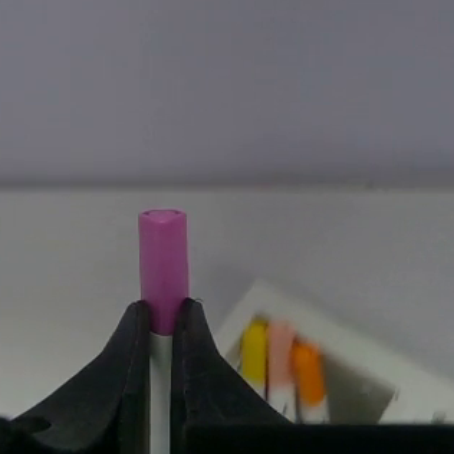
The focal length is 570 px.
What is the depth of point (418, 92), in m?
0.38
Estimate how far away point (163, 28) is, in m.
0.37
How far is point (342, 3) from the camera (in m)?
0.34
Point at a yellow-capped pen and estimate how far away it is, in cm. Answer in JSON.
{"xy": [253, 346], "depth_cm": 26.9}
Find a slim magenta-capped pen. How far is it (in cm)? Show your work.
Location: (161, 226)
Endpoints: (141, 273), (187, 271)
Size in pixels = sqrt((187 - 141)^2 + (273 - 271)^2) = 46 px
True size: about 1.1 cm
Depth = focal length * true size / size in pixels = 570 * 1.1 / 46 = 13.6 cm
